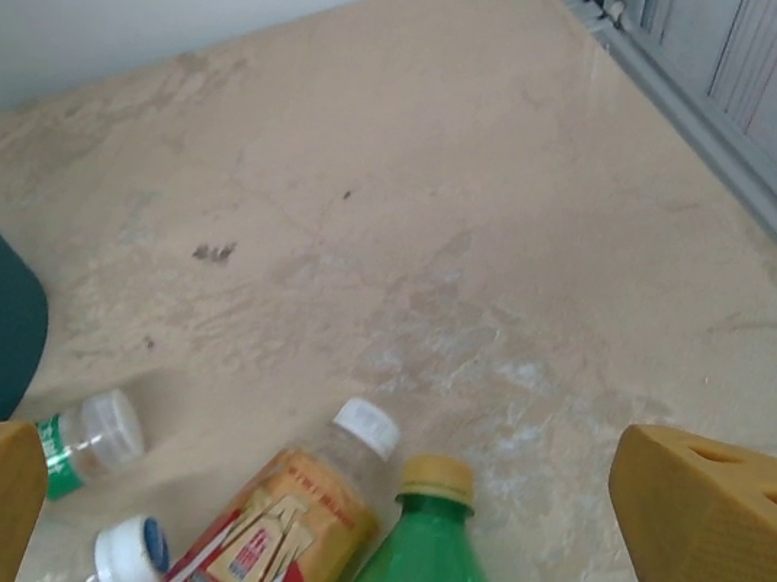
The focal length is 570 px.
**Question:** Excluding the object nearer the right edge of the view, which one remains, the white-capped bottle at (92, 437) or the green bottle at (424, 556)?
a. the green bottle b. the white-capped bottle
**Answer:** b

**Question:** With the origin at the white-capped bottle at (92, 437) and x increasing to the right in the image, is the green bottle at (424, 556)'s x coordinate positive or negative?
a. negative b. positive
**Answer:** b

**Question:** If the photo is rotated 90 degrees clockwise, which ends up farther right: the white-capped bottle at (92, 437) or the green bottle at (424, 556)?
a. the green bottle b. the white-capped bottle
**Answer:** b

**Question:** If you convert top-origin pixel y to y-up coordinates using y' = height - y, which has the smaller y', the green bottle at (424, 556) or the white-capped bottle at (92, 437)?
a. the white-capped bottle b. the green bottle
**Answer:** b

